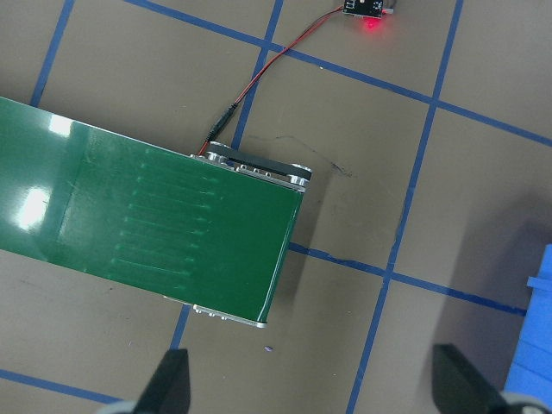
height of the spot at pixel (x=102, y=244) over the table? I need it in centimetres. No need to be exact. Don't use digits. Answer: seven centimetres
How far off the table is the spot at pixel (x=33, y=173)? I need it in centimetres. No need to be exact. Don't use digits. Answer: seven centimetres
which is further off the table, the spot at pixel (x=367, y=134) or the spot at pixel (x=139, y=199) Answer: the spot at pixel (x=139, y=199)
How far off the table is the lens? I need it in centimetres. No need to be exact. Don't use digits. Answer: fifty-one centimetres
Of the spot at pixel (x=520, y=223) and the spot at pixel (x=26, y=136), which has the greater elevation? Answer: the spot at pixel (x=26, y=136)
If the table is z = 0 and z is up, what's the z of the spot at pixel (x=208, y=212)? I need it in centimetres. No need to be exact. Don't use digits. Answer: seven centimetres
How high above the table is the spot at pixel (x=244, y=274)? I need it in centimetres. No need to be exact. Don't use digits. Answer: seven centimetres
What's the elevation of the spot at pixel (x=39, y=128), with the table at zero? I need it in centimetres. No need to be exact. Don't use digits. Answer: seven centimetres
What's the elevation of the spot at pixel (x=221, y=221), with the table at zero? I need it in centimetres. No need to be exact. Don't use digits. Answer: seven centimetres
